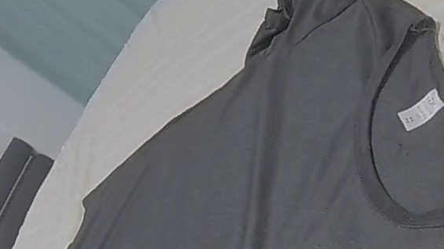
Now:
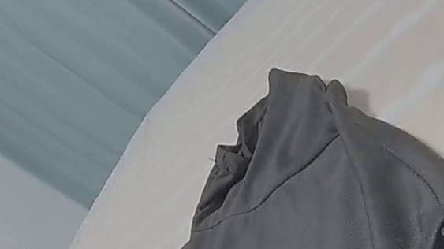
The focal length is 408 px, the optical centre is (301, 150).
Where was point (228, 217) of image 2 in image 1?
[274, 52]
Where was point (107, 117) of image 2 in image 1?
[105, 10]
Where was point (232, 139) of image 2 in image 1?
[274, 5]
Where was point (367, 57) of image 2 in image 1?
out of view
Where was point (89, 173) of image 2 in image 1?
[82, 66]
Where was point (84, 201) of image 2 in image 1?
[77, 90]
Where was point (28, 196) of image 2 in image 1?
[19, 85]
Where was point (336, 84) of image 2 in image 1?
out of view
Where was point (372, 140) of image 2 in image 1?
out of view
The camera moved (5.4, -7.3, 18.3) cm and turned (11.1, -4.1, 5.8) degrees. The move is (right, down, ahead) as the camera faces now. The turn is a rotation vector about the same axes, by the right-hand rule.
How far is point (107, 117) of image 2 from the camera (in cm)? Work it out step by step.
Same point in image 1: (105, 10)
Lens distortion: too large to triangulate
Depth by eye: about 202.7 cm
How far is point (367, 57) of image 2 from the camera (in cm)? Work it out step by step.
Same point in image 1: out of view, so can't triangulate
Depth by eye: about 29.9 cm
